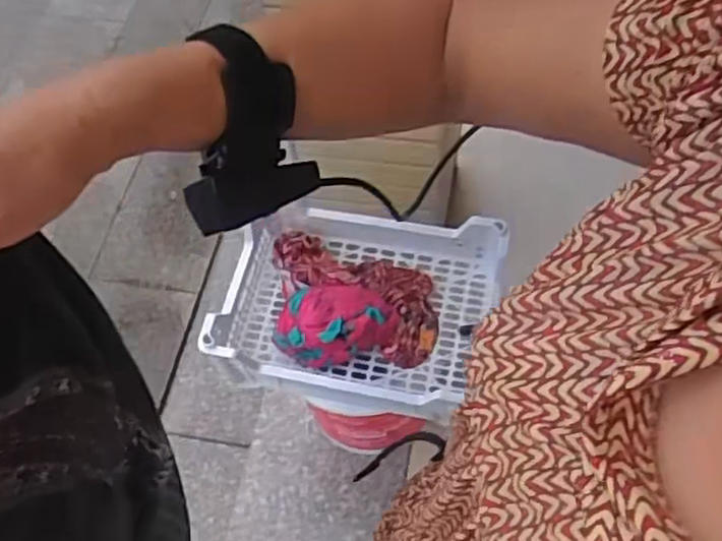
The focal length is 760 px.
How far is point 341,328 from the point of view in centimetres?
116.9

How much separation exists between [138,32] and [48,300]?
1969 mm

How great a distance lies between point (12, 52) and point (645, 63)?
8.209 ft

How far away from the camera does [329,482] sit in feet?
4.99

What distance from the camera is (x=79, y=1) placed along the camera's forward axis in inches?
96.85

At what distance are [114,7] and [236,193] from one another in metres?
2.35

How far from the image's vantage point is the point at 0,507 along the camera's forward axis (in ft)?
1.36

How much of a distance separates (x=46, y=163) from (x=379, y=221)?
0.86 meters

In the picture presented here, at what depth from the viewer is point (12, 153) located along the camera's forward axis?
322mm

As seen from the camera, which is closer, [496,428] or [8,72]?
[496,428]

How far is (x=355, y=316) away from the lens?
46.28 inches

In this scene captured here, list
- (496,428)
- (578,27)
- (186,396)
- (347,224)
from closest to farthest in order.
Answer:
(496,428) < (578,27) < (347,224) < (186,396)

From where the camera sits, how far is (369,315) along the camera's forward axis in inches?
46.38

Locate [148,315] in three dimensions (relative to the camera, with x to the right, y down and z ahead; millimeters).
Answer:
(-542, 116, 1947)

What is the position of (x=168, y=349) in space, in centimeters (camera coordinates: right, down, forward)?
(-49.2, 20.1, 194.3)

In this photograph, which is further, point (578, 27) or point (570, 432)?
point (578, 27)

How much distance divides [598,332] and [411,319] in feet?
2.92

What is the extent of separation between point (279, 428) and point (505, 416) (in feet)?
4.32

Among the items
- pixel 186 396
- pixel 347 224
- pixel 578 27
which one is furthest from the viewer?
pixel 186 396

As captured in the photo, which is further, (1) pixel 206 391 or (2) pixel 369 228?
(1) pixel 206 391

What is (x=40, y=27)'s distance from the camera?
8.037 ft

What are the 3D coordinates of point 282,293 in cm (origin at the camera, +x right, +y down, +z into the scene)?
(-12.5, 3.6, 120.4)

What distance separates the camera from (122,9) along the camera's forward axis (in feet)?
8.13
